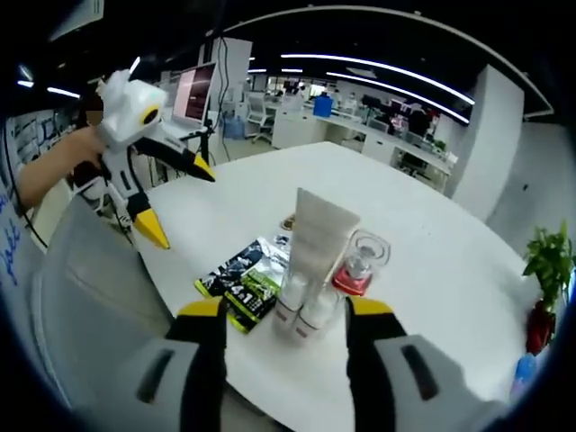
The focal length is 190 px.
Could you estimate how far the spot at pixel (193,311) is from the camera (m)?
0.082
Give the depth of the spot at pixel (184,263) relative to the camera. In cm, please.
29.1
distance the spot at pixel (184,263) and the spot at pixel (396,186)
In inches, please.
32.5
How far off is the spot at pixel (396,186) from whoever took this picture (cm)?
73.4
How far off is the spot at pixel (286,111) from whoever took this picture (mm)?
2701
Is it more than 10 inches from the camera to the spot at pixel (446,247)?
Yes.
